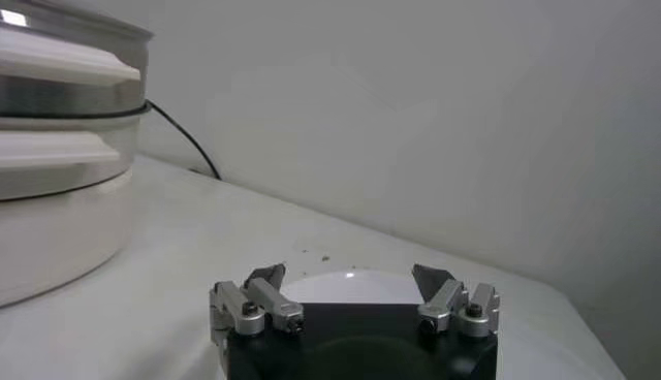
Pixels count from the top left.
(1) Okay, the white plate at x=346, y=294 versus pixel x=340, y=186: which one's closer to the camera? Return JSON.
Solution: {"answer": "white plate at x=346, y=294"}
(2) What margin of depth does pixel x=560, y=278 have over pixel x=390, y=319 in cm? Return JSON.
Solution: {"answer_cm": 36.4}
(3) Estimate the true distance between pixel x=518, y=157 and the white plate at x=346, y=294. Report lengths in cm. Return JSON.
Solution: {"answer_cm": 33.8}
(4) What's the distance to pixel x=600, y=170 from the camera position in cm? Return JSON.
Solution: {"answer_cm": 47.5}
